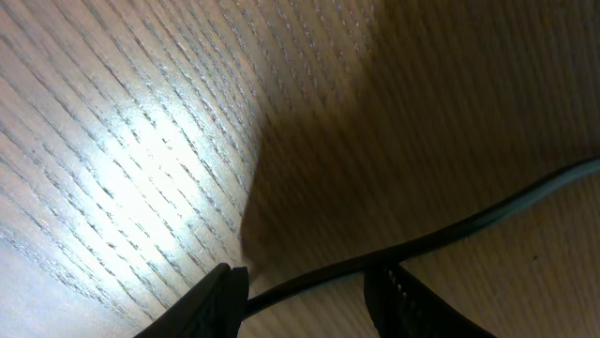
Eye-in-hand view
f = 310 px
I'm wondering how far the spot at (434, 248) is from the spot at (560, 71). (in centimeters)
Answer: ~7.0 centimeters
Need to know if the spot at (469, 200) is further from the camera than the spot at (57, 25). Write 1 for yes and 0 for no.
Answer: 1
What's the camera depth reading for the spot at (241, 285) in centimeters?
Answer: ~9.9 centimeters
